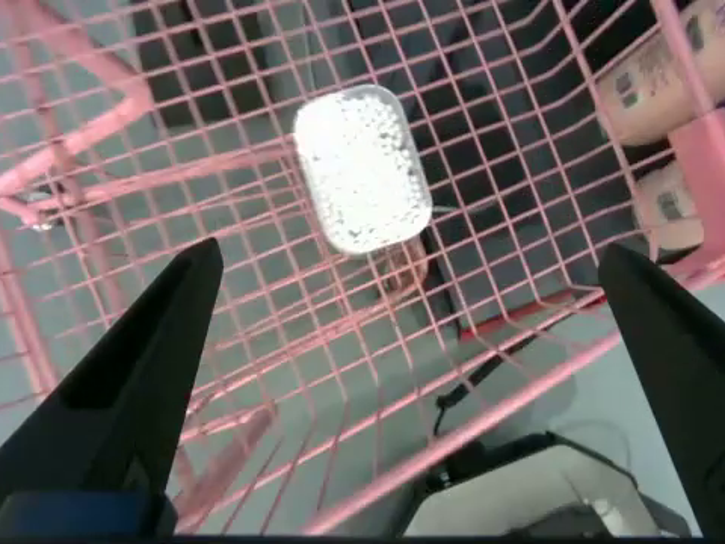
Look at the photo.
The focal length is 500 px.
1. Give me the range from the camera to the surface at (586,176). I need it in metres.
0.465 m
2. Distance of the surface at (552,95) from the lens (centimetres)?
47.4 cm
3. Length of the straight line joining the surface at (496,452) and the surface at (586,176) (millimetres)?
499 mm
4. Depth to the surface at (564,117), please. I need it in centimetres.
47.3 cm
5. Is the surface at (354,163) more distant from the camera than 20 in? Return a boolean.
false
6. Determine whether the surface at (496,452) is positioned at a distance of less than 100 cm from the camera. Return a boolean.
true
